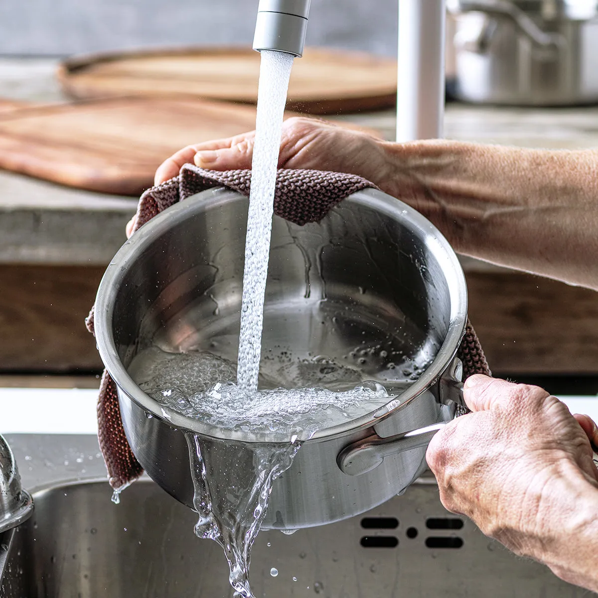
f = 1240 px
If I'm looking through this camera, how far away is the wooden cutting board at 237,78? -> about 140 centimetres
